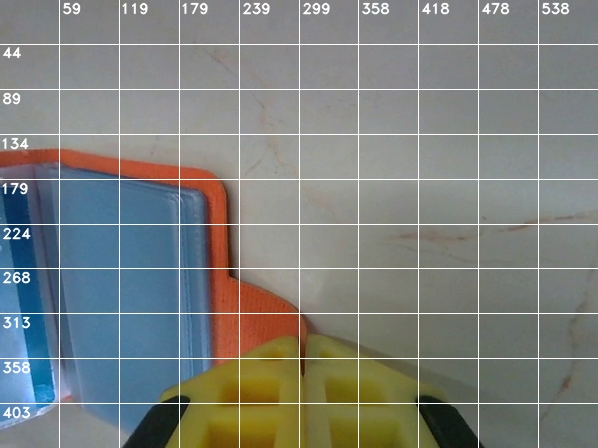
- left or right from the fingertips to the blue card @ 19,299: left
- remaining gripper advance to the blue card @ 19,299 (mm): 29
